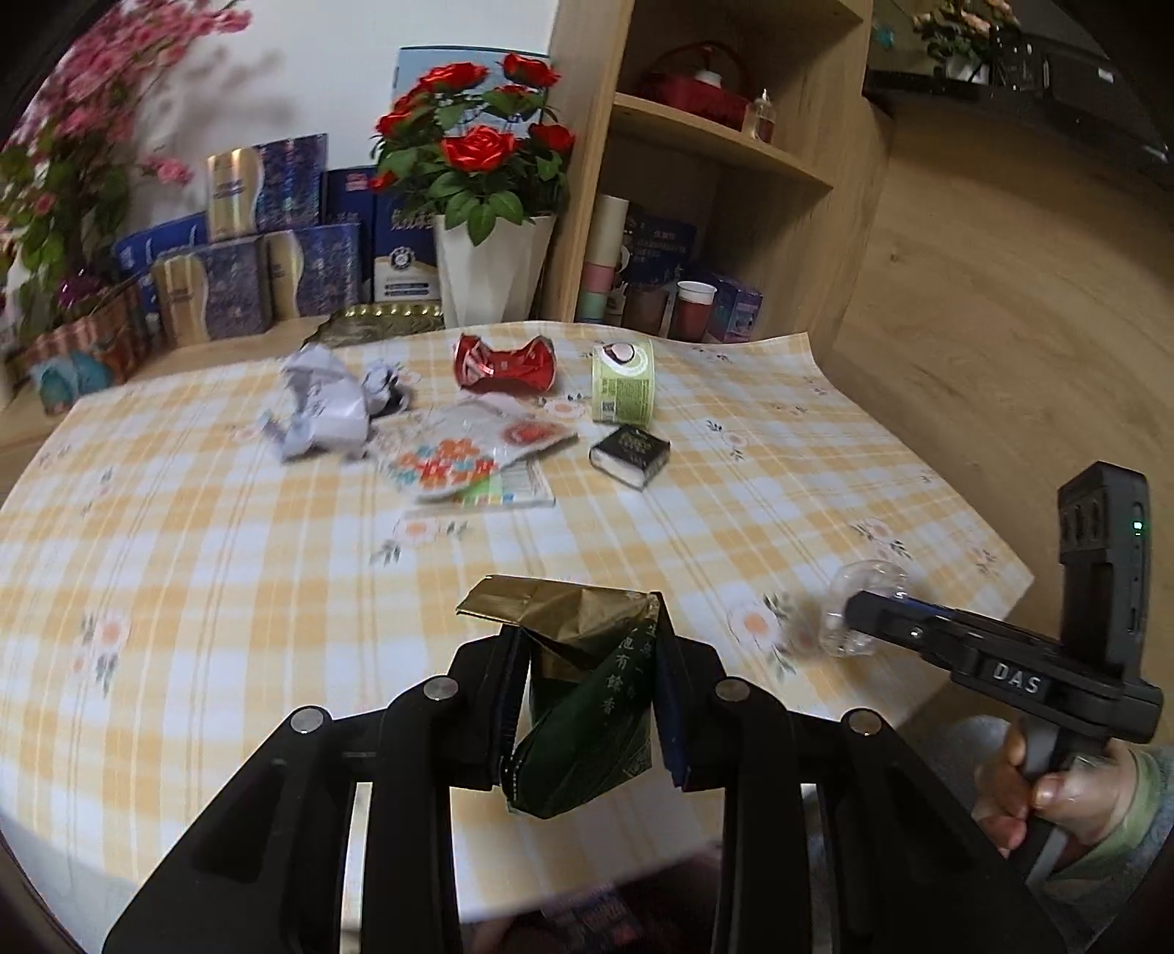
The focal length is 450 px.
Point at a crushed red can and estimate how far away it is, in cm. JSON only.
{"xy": [483, 369], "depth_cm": 39.8}
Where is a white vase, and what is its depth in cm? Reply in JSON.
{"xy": [486, 282], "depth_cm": 54.1}
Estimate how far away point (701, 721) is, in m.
0.067
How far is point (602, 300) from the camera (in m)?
0.629
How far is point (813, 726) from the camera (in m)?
0.064
